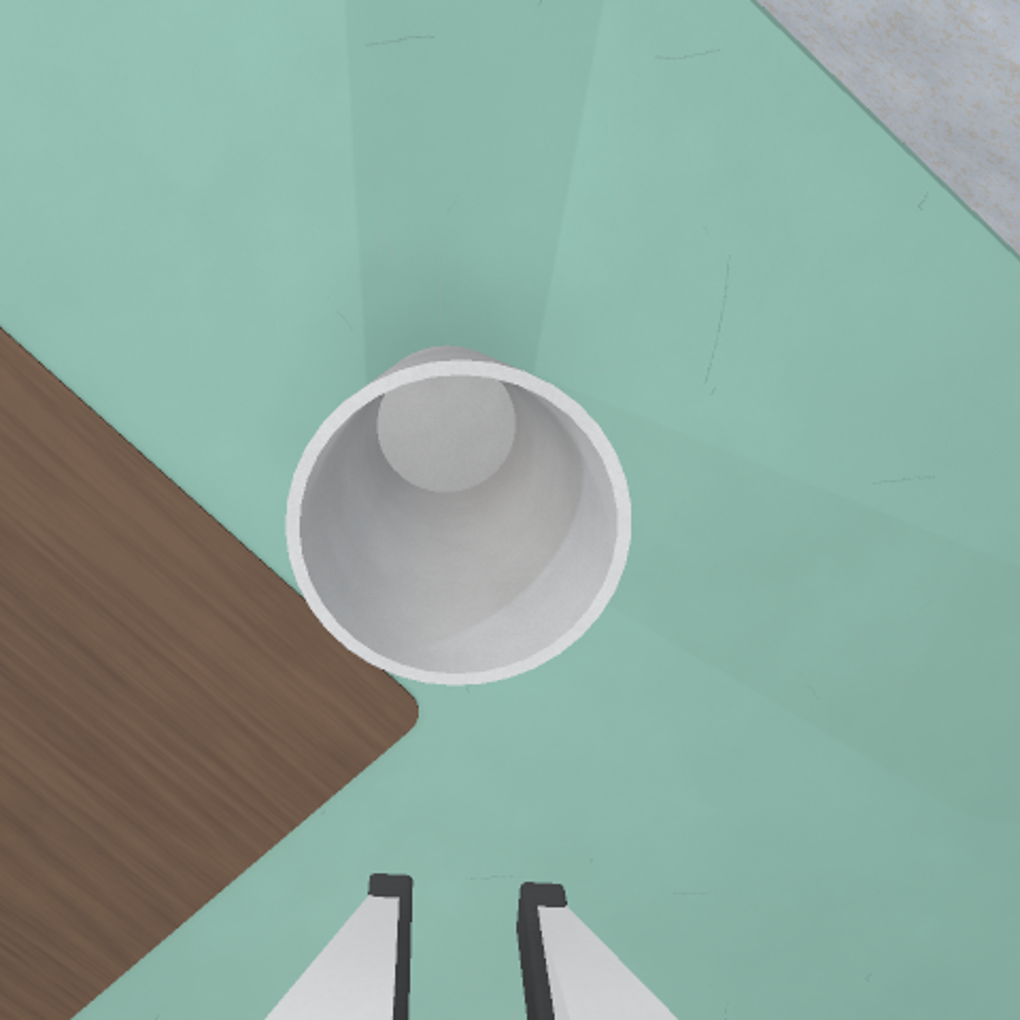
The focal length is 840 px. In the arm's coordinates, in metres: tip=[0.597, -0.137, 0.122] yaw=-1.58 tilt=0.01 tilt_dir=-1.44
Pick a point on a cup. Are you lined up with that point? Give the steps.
Cup: at (457, 519)
Going straight down, the gripper lands at: (444, 542)
Gap right in the picture ~ 0.003 m
Gap up in the picture ~ 0.018 m
Picture right, in the arm's axes = (cos(yaw), sin(yaw)) = (cos(-1.58), sin(-1.58)) = (-0.009, -1.000)
Picture up, in the arm's axes = (-sin(yaw), cos(yaw)) = (1.000, -0.009)
Move = gap right * picture right + gap up * picture up = 0.003 * (-0.009, -1.000) + 0.018 * (1.000, -0.009) = (0.018, -0.003) m
New position = tip + move = (0.597, -0.137) + (0.018, -0.003) = (0.615, -0.140) m
Length of the move = sqrt(0.018**2 + (-0.003)**2) = 0.018 m
Lined up (within 0.02 m)? 0.018 < 0.02, so yes
